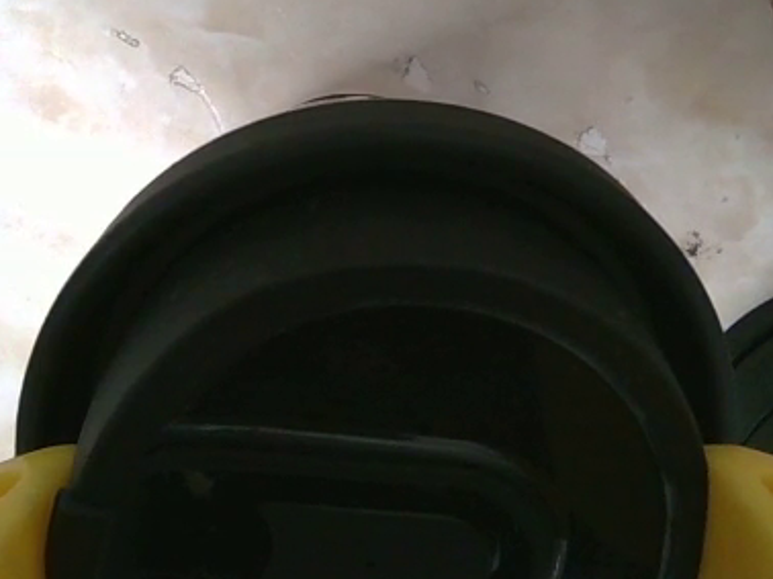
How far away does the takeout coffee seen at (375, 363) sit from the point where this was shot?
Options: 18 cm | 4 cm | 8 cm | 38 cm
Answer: 8 cm
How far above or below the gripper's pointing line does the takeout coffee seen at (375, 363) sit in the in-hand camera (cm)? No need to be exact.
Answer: Up 2 cm.
